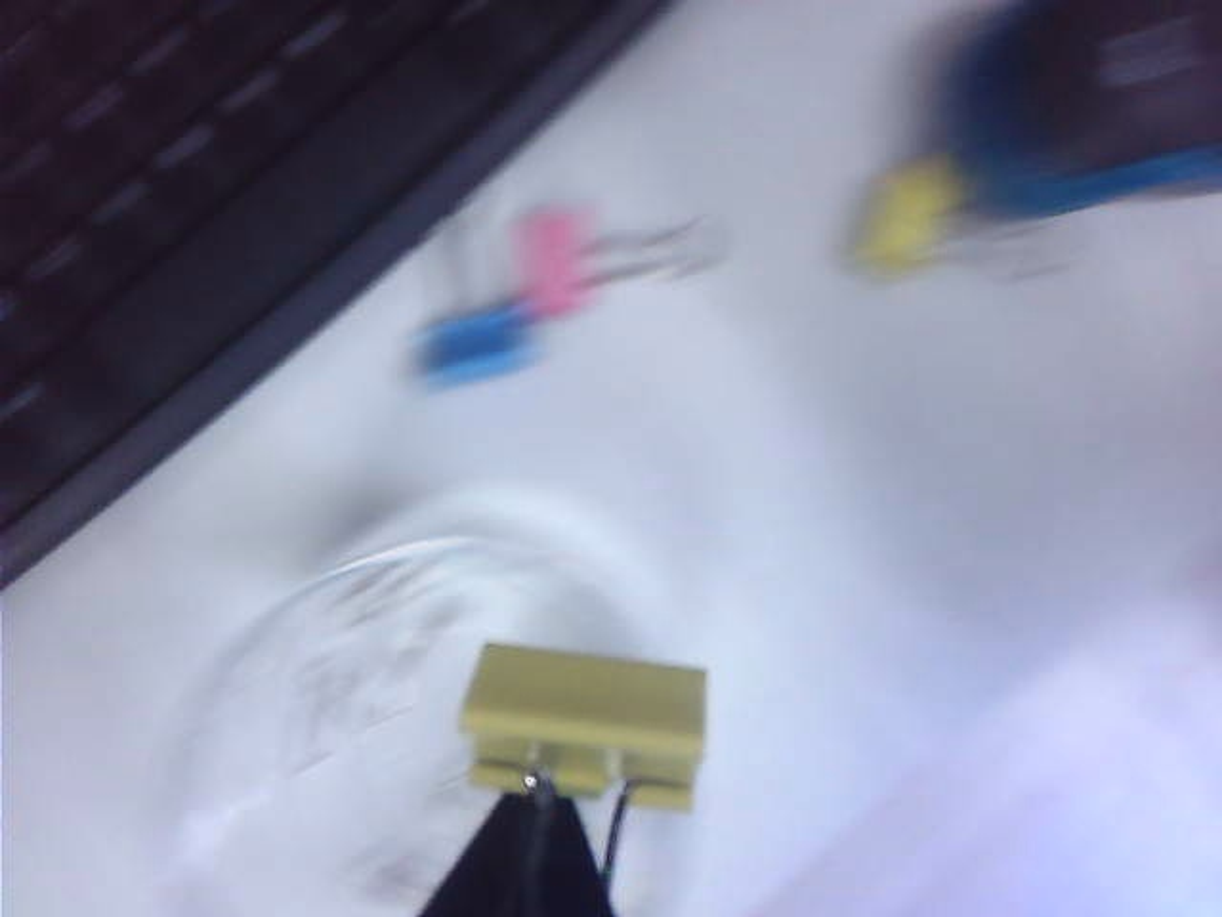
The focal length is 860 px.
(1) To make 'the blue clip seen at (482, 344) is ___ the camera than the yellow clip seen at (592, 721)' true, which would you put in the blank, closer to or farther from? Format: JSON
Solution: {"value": "farther from"}
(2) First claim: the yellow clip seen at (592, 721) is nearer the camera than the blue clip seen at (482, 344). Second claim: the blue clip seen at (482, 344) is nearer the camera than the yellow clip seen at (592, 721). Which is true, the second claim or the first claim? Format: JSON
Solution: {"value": "the first claim"}
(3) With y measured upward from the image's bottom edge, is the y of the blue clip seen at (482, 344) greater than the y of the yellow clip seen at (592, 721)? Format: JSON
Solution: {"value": "yes"}
